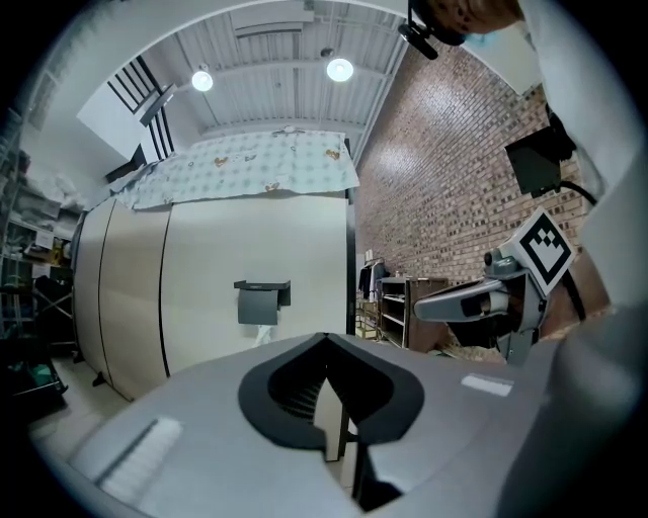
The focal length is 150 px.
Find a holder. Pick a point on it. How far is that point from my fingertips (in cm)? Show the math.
Where the fingertips would meet: at (333, 327), depth ≈ 11.0 cm
Holder: at (260, 300), depth ≈ 44.5 cm
Forward = object depth − fingertip depth = 44.5 − 11.0 = 33.5 cm
Right of the fingertips ≈ -20.2 cm
Down from the fingertips ≈ 8.2 cm
Total distance = √(forward² + right² + down²) = √(33.5² + (-20.2)² + 8.2²) = 40.0 cm
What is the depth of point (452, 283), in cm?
153.2
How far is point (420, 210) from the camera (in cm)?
219.4
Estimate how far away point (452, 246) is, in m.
1.566
